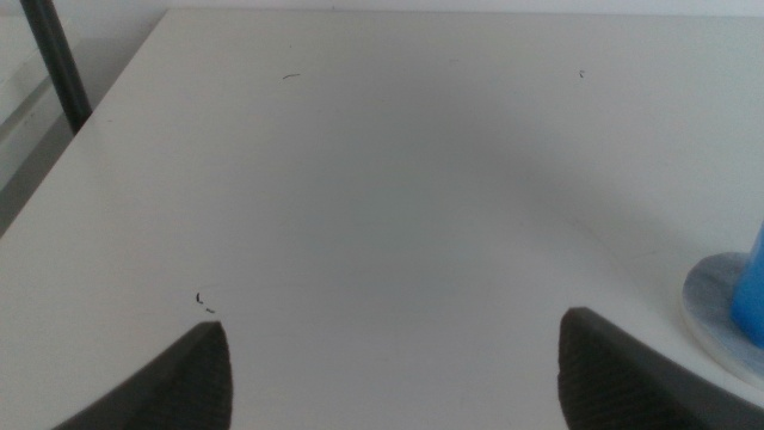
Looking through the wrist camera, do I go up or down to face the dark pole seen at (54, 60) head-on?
up
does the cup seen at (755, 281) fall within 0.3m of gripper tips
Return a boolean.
True
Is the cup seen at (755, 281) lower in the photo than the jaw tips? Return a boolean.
False
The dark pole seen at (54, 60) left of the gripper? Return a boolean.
True
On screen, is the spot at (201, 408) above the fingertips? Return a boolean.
False
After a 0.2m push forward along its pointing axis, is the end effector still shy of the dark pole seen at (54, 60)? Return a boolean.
True
